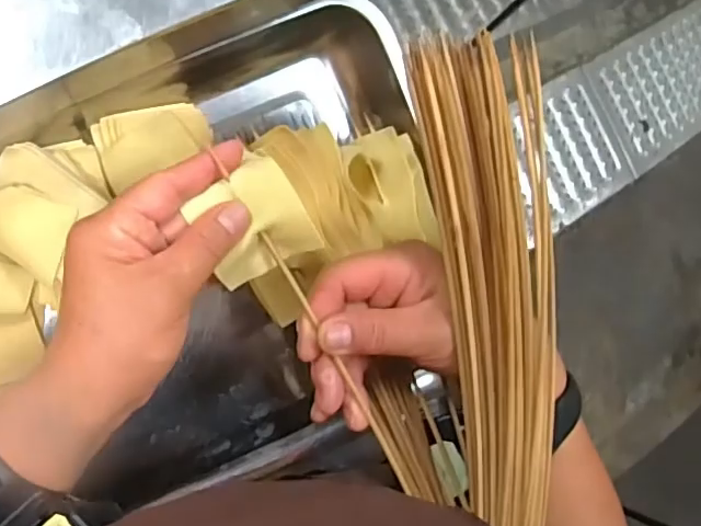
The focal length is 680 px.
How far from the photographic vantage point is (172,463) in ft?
1.370

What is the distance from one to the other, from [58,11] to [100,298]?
0.138 meters

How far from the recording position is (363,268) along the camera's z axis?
0.326m

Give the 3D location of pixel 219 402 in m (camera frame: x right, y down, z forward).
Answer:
(-0.082, 0.090, 0.424)

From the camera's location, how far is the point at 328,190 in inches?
14.66

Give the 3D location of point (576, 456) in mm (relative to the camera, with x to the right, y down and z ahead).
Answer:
(139, 110, 371)

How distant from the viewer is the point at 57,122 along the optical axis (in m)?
0.363

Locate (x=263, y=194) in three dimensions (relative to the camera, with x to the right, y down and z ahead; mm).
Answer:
(-40, -31, 306)

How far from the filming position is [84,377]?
0.855 ft

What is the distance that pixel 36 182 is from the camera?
339 mm

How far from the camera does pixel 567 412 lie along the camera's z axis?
368mm

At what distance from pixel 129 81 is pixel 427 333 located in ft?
0.732

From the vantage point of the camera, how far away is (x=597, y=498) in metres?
0.373

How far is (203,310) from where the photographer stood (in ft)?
1.367
